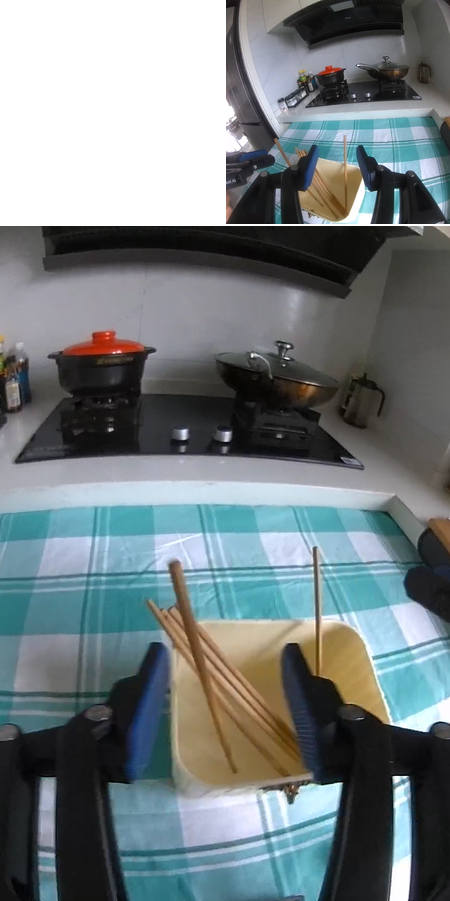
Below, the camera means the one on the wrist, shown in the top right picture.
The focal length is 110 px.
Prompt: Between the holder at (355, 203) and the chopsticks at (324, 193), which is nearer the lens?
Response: The holder is nearer the lens.

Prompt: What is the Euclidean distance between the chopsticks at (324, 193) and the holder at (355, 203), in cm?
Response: About 10.6 cm, straight-line.

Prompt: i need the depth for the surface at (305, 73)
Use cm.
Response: It's 104.5 cm away.

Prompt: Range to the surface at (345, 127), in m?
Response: I'd estimate 0.510 m.

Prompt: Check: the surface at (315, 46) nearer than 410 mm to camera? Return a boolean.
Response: false

